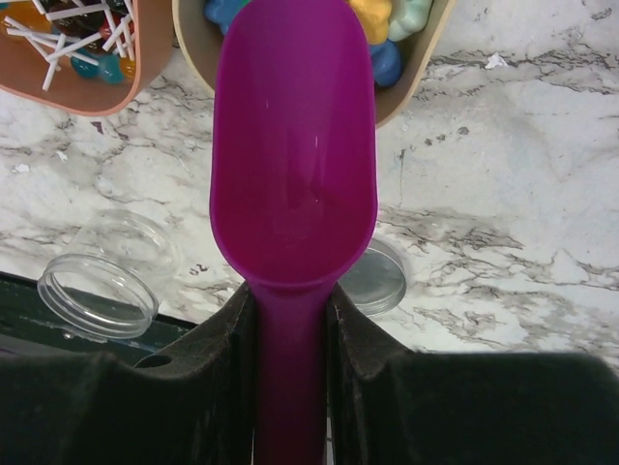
[request] How far apart, point to point, are pixel (x=174, y=332) and pixel (x=496, y=276)?
A) 0.048 metres B) 0.092 metres C) 0.328 metres D) 0.173 metres
[reply] C
[request] I want to know how far pixel (x=345, y=211) is from the camera.
A) 0.134 metres B) 0.504 metres C) 0.260 metres
[reply] A
[request] Pixel (x=248, y=325) — depth?
A) 0.102 metres B) 0.061 metres
[reply] A
[request] How far is pixel (x=174, y=332) beyond pixel (x=496, y=276) as seen from the camera?
A) 0.136 metres B) 0.059 metres C) 0.206 metres D) 0.090 metres
[reply] A
[request] How far from pixel (x=248, y=325) is pixel (x=338, y=161)?
A) 0.043 metres B) 0.067 metres
[reply] B
[request] Give me the range from the camera to pixel (x=338, y=161).
A) 0.136 metres B) 0.218 metres C) 0.085 metres
[reply] A
